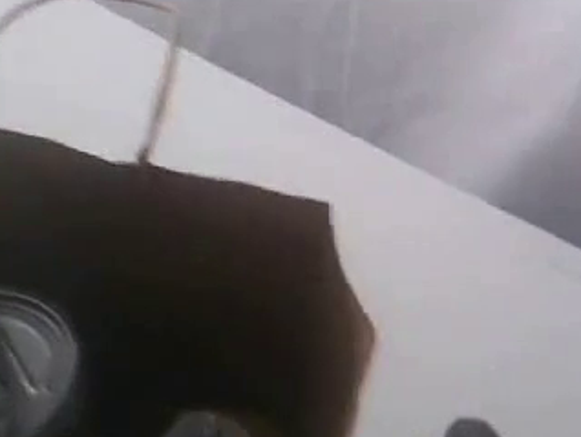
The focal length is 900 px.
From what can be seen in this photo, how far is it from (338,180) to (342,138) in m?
0.052

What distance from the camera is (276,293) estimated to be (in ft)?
1.122

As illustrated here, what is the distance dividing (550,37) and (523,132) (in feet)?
0.290

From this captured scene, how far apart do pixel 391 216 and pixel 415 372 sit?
0.468 ft

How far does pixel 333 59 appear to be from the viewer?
835mm

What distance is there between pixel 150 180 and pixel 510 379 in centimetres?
34.8

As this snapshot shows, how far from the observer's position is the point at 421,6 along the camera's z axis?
0.740 metres

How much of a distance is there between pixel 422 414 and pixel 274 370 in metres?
0.206

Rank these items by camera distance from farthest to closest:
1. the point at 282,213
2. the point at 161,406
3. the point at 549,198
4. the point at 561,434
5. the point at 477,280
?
1. the point at 549,198
2. the point at 477,280
3. the point at 561,434
4. the point at 161,406
5. the point at 282,213

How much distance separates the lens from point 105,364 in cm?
40.6

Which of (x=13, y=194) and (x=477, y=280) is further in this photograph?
(x=477, y=280)

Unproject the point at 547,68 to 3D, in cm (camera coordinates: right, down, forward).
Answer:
(19.8, -11.5, 68.9)

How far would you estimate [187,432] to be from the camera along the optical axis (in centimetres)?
10.7

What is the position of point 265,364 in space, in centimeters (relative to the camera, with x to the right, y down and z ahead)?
(-1.0, 6.2, 38.1)

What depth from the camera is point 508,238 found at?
2.206 feet

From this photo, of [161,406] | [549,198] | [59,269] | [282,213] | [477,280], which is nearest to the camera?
[282,213]

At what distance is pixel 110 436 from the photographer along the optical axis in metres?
0.432

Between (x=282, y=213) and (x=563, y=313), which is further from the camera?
(x=563, y=313)

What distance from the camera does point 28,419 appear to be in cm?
30.4

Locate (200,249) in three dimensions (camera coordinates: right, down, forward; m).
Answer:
(-0.033, 0.012, 0.334)

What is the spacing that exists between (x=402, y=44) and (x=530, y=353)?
306 mm

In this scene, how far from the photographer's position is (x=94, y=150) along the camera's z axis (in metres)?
0.710

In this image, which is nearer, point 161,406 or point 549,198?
point 161,406
